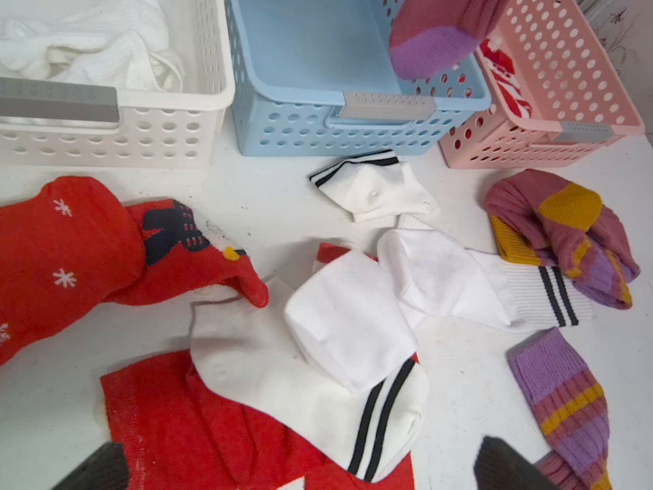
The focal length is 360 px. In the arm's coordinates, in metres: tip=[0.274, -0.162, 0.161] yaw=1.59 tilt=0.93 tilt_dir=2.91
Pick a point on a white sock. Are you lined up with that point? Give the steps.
White sock: at (248, 359)
Spot straight below the gripper: (232, 441)
Gap right in the picture ≈ 0.006 m
Gap up in the picture ≈ 0.044 m
Picture right, in the arm's axes = (cos(yaw), sin(yaw)) = (cos(1.59), sin(1.59)) = (-0.019, 1.000)
Picture up, in the arm's axes = (-sin(yaw), cos(yaw)) = (-1.000, -0.019)
Move = gap right × picture right + gap up × picture up = 0.006 × (-0.019, 1.000) + 0.044 × (-1.000, -0.019) = (-0.044, 0.005) m
Goal = tip + move = (0.274, -0.162) + (-0.044, 0.005) = (0.230, -0.157) m
Distance to move = √((-0.044)² + 0.005²) = 0.044 m
Lined up (within 0.02 m)? 0.044 ≥ 0.02, so no
